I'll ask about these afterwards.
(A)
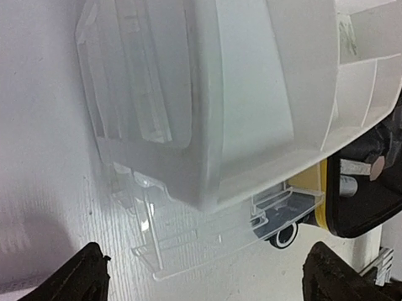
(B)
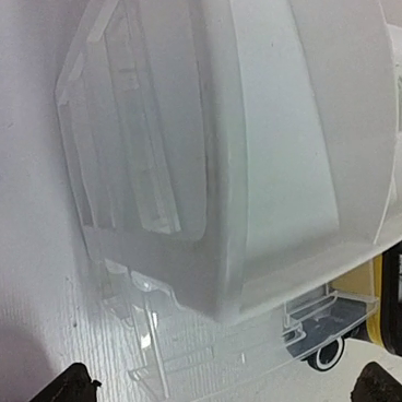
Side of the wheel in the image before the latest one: right.
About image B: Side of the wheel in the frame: right.
